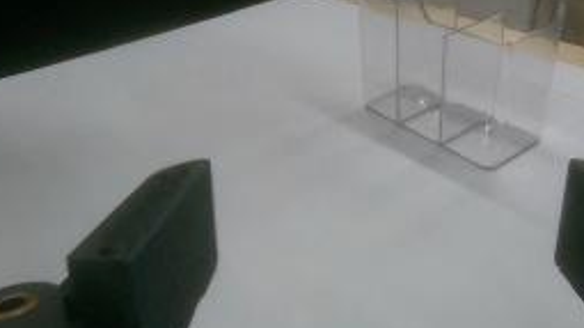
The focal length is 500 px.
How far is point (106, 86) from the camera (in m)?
0.458
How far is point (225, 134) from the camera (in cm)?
37.6
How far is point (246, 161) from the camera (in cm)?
34.4
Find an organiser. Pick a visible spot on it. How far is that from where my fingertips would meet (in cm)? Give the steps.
Where the fingertips would meet: at (379, 184), depth ≈ 11.2 cm
Organiser: at (475, 111), depth ≈ 30.5 cm
Forward = object depth - fingertip depth = 30.5 - 11.2 = 19.3 cm
Right of the fingertips ≈ 7.4 cm
Down from the fingertips ≈ -3.4 cm
Distance = √(forward² + right² + down²) = √(19.3² + 7.4² + (-3.4)²) = 20.9 cm
